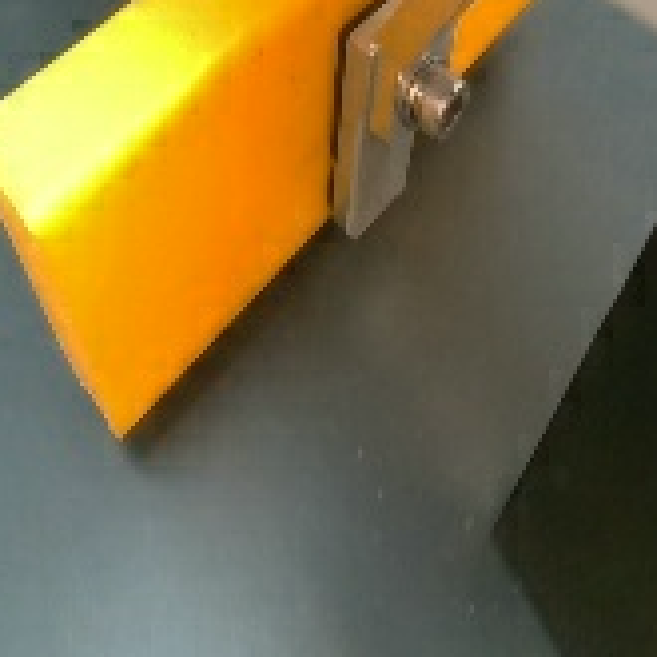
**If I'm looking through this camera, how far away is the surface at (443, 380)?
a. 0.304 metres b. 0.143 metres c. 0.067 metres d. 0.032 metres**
b

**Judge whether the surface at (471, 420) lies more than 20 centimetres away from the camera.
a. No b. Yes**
a

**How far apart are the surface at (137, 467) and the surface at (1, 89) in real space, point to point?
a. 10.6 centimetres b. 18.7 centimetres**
a

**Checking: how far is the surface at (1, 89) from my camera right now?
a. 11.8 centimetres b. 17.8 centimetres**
b

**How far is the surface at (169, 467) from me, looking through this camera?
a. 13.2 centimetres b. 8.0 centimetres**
a

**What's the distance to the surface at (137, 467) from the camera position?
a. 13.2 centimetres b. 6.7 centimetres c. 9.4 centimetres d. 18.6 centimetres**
a

